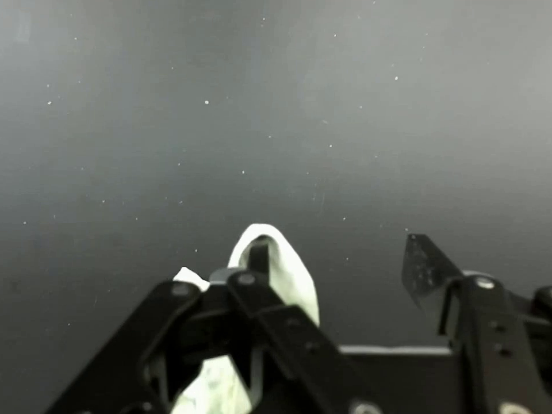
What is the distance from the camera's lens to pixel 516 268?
338 millimetres

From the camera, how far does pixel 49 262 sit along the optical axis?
0.330 meters

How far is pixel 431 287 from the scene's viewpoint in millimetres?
144

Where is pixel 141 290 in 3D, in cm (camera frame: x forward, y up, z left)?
(33.4, -6.6, 10.7)

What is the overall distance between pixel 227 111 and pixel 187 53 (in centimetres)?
5.3

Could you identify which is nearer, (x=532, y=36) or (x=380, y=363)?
(x=380, y=363)

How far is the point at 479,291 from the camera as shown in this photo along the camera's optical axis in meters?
0.121

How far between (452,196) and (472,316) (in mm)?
250

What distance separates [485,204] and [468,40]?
12.5cm

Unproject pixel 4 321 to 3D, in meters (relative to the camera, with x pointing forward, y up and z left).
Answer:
(0.334, -0.093, 0.219)

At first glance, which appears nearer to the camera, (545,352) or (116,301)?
(545,352)

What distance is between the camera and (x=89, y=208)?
327 mm

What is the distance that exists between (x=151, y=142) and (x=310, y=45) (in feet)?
0.464

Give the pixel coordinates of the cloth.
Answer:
(295, 276)

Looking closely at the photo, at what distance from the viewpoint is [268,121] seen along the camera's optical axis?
323 mm

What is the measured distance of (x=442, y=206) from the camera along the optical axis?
0.332 meters

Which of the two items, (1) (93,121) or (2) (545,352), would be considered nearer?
(2) (545,352)

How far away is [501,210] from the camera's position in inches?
13.13
